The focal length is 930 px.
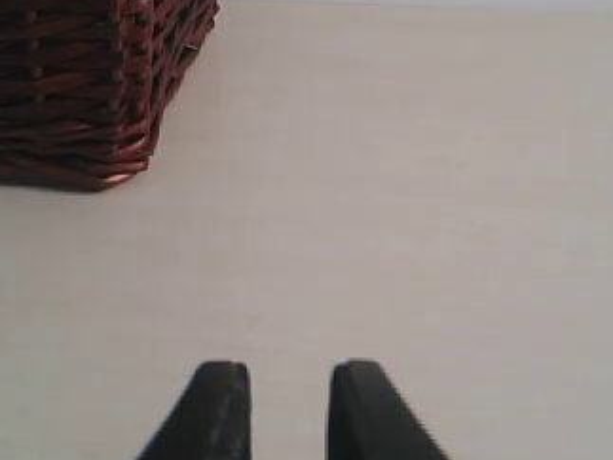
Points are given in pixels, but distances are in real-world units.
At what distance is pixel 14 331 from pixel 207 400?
0.992 feet

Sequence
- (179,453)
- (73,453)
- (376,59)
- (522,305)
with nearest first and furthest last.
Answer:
(179,453), (73,453), (522,305), (376,59)

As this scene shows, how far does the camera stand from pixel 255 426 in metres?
0.35

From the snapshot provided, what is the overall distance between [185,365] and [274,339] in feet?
0.13

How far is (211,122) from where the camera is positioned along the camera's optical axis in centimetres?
52.5

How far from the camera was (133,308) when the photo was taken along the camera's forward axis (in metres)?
0.40

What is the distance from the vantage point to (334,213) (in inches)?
17.95

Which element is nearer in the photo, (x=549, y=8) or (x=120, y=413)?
(x=120, y=413)

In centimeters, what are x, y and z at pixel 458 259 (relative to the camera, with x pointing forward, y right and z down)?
(42.9, 6.9, 1.3)

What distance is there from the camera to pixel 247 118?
52.9 cm

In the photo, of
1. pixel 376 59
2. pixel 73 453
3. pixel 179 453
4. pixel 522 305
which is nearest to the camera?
pixel 179 453

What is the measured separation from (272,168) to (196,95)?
3.62 inches

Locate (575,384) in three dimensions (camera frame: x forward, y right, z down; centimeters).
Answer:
(36.8, 10.3, 5.9)

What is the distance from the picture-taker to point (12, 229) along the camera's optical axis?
1.436 feet

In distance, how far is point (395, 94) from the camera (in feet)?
1.82

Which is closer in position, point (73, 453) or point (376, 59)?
point (73, 453)

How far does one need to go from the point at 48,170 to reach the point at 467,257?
213 millimetres

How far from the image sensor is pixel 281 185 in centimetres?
47.5

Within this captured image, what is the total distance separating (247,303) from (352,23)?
292mm

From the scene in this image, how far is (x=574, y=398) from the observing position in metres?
0.36

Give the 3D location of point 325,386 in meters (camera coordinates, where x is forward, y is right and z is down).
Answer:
(0.365, 0.007, 0.060)

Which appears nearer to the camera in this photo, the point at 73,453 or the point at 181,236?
the point at 73,453

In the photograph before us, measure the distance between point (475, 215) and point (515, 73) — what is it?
15.6 cm
